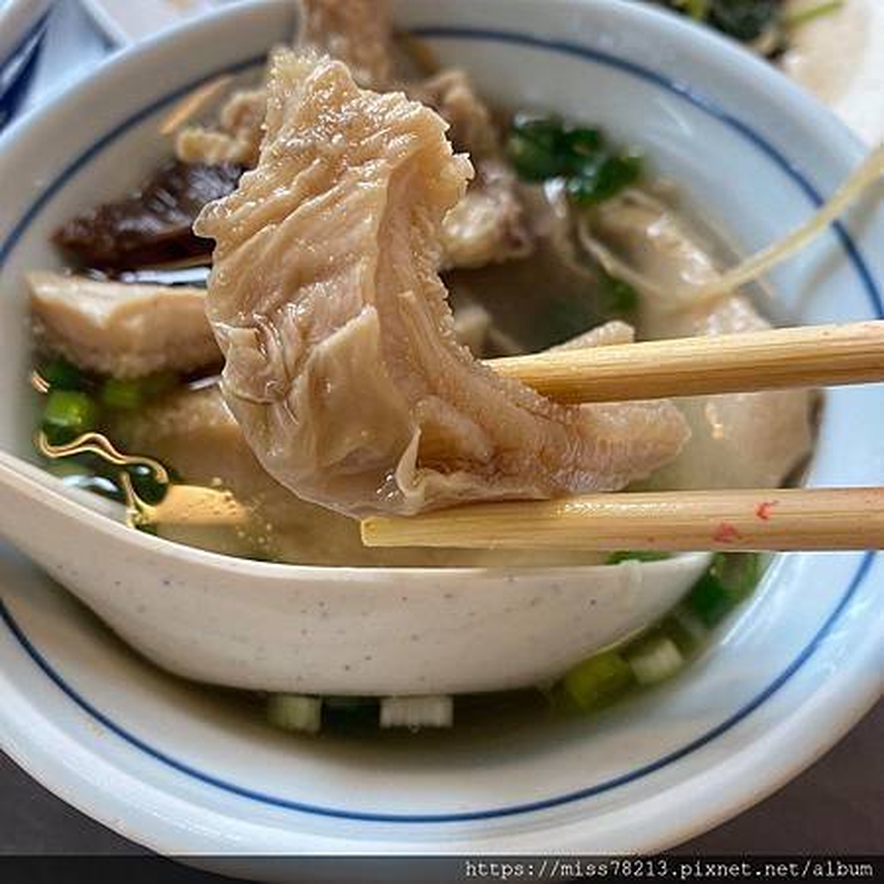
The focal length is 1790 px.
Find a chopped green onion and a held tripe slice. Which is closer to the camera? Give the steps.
Chopped green onion: pixel (598, 680), depth: about 24.3 cm
Held tripe slice: pixel (382, 323), depth: about 20.1 cm
Depths: 20.1 < 24.3
Answer: held tripe slice
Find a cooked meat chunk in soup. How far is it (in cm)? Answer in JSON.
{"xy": [276, 505], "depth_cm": 25.6}
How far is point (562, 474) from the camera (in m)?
0.22
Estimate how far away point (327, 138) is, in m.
0.21
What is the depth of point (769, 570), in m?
0.25
